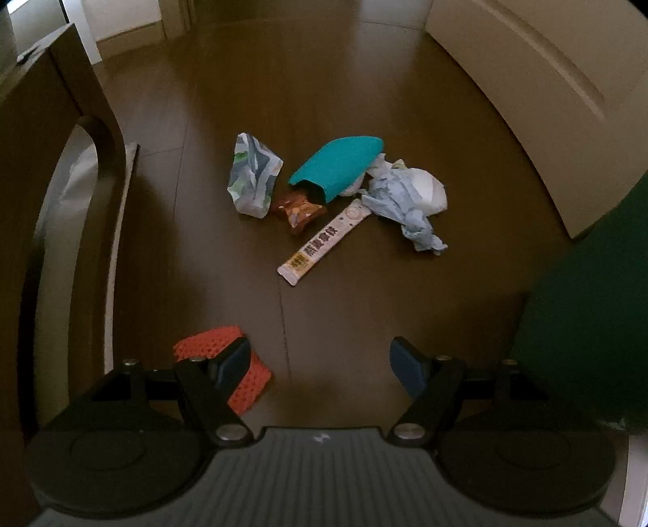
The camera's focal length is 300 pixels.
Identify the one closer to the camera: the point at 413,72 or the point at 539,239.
The point at 539,239
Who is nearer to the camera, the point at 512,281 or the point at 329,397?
The point at 329,397
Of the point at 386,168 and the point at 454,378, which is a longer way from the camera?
The point at 386,168
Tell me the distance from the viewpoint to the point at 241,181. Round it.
37 cm
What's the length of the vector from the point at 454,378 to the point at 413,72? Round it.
70 cm
